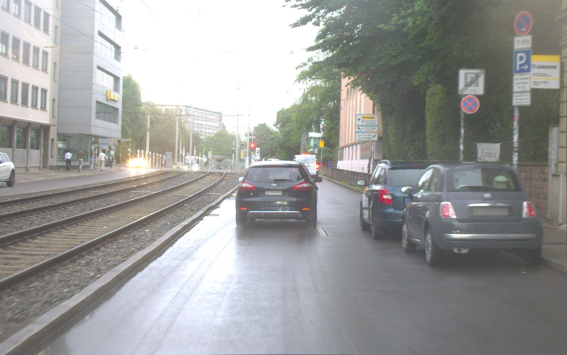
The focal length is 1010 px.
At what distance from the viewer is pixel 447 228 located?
14.1 meters

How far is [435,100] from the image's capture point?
5065cm

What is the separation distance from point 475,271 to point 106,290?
5.52 m

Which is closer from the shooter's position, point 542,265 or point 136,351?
point 136,351

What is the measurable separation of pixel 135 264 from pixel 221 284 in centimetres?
156

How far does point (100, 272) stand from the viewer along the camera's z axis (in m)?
13.0

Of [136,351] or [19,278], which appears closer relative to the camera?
[136,351]

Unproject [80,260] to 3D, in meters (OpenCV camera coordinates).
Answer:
(-2.87, 1.22, 14.42)

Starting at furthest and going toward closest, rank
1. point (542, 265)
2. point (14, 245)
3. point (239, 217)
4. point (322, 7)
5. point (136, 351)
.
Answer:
point (322, 7)
point (239, 217)
point (14, 245)
point (542, 265)
point (136, 351)

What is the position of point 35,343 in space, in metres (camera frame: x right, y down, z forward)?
(-1.93, 1.32, 7.93)

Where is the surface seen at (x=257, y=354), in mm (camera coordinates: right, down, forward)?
(-183, 1382, 7827)

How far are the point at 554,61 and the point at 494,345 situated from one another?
557 inches

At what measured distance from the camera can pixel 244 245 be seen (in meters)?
17.7

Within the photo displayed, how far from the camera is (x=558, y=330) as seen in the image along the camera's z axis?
9.08 meters

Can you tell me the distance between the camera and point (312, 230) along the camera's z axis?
21.4 meters

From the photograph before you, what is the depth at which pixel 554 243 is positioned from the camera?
16.9 meters

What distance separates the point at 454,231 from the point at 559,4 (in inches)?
402

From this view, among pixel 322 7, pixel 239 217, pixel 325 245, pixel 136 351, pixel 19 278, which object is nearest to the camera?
pixel 136 351

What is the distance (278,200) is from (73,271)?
878 cm

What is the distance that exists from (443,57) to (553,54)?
9375 mm

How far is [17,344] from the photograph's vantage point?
787 cm

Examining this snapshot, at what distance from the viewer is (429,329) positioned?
29.7 feet

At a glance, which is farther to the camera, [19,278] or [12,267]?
[12,267]
